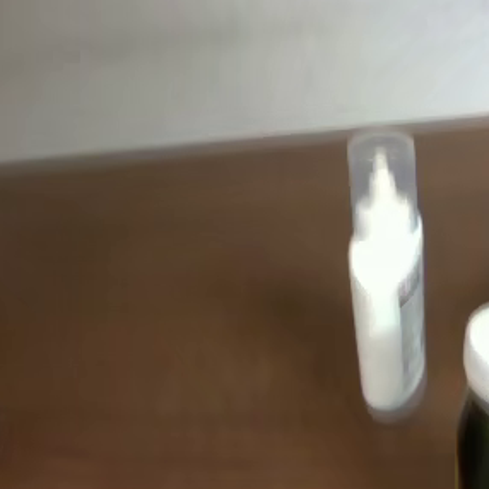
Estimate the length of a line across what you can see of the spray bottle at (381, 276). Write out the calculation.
Physical size ~ 3.3 cm
Edge pixels: (351, 277), (423, 275)
Size in pixels = sqrt((423 - 351)**2 + (277 - 275)**2) = 72 px
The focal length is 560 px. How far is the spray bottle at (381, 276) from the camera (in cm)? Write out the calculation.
Distance = focal length * physical size / size in pixels = 560 * 3.3 / 72 = 25.7 cm
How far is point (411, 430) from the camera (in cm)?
28.3
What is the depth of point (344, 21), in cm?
58.2
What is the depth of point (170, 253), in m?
0.474
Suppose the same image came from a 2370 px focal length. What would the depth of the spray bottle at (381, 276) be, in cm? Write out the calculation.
Distance = focal length * physical size / size in pixels = 2370 * 3.3 / 72 = 108.6 cm
